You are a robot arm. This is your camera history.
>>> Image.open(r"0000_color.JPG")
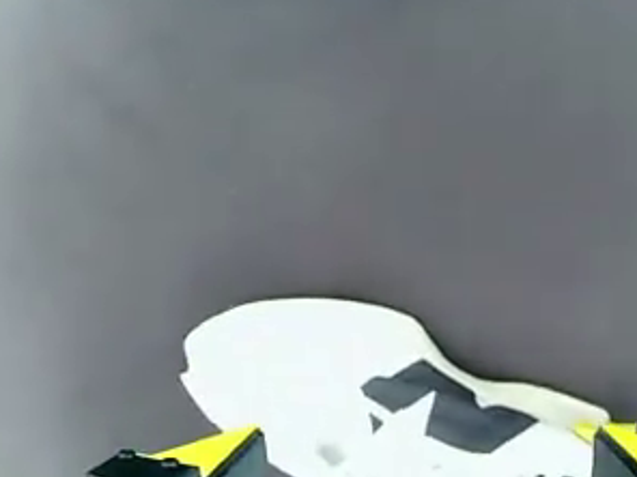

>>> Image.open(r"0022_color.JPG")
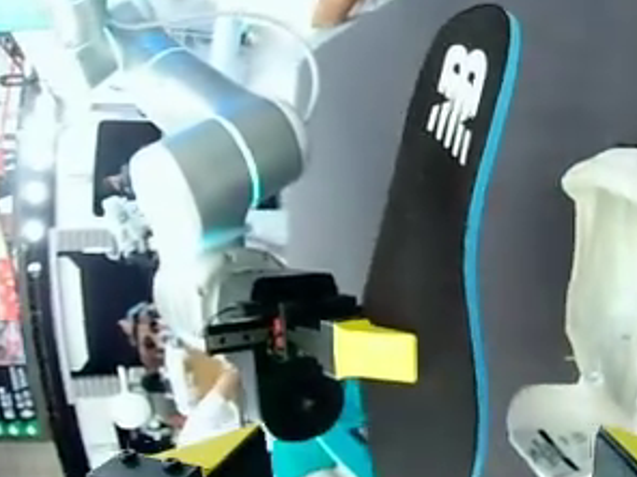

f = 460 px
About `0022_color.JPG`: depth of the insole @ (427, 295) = 174 millimeters.
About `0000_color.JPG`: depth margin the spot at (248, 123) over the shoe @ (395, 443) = 91 millimeters.
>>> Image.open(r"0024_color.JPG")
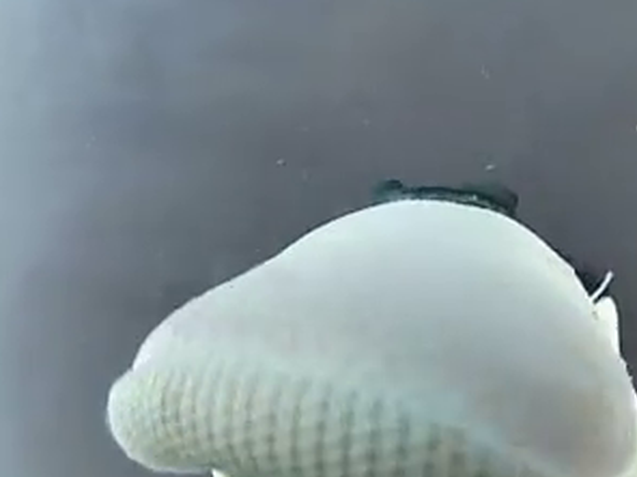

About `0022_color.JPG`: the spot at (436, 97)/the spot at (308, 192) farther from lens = The spot at (308, 192).
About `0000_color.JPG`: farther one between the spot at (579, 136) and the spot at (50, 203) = The spot at (50, 203).
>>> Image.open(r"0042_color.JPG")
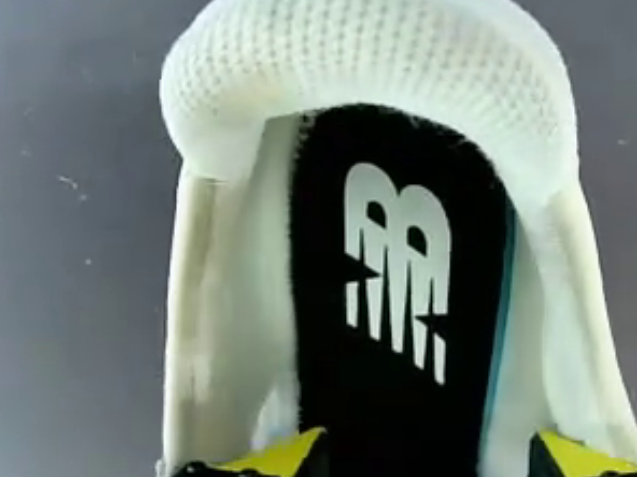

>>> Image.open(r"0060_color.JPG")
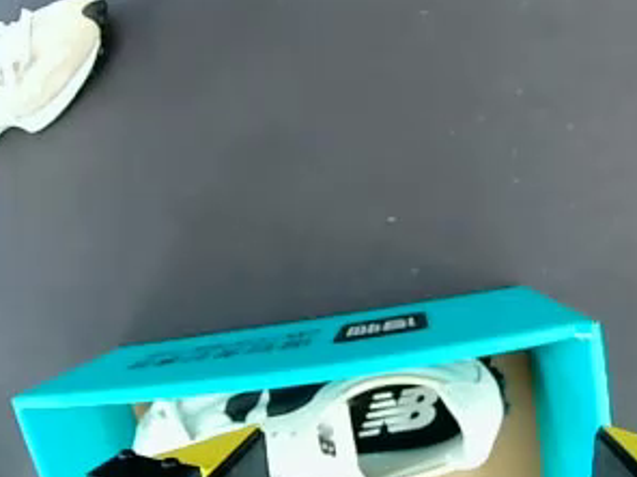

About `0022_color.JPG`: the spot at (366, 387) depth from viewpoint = 220 millimeters.
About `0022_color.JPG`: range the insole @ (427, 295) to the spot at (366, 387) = 73 millimeters.
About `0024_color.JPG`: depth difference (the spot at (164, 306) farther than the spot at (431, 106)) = 27 millimeters.
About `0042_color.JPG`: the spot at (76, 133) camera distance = 171 millimeters.
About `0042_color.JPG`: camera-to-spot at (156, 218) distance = 170 millimeters.
